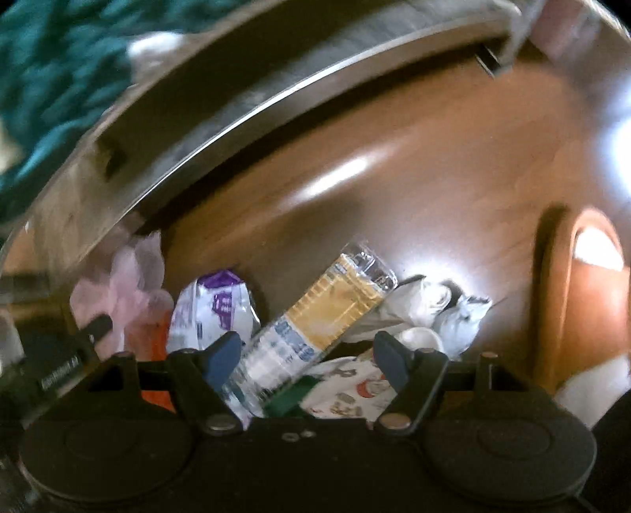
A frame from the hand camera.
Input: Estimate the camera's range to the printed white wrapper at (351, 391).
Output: 220 mm
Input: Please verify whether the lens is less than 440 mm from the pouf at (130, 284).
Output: yes
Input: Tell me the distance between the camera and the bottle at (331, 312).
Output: 225 mm
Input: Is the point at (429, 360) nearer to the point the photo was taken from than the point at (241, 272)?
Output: yes
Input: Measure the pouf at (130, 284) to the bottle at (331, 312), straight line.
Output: 209 mm
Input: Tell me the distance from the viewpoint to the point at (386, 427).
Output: 53 mm
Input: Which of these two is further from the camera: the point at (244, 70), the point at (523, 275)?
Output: the point at (523, 275)
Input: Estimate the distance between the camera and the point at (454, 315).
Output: 209 mm
